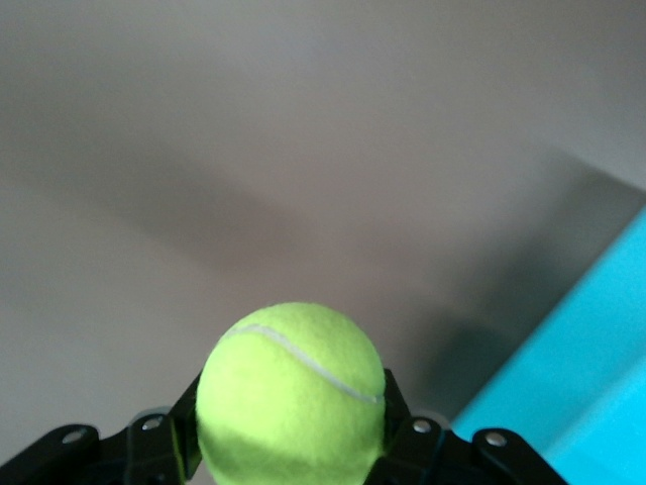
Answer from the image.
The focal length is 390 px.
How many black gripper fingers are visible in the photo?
Two black gripper fingers are visible.
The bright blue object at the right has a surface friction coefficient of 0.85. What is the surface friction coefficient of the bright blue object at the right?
The surface friction coefficient of the bright blue object is 0.85.
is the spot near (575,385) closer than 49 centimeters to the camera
Yes
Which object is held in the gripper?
A tennis ball
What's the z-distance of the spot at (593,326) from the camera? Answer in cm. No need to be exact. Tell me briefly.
Roughly 26 centimeters.
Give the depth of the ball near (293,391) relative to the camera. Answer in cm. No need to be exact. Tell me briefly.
12 centimeters, roughly.
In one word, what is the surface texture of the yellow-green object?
Fuzzy
